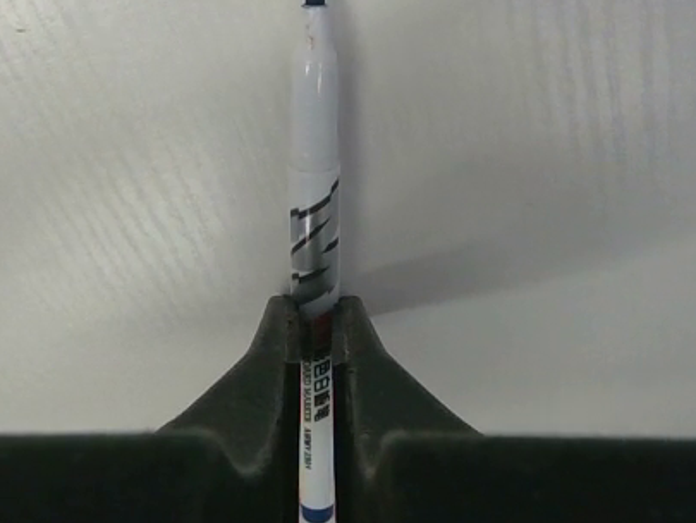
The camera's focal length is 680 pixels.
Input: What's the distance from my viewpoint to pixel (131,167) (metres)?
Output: Depth: 0.131 m.
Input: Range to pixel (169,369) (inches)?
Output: Estimated at 6.2 in.
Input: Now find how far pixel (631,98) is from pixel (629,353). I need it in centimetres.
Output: About 6.3 cm apart.
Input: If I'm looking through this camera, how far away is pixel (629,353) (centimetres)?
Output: Pixel (629,353) sits about 16.0 cm away.
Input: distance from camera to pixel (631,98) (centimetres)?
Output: 12.8 cm.
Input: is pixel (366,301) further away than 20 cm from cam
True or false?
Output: false
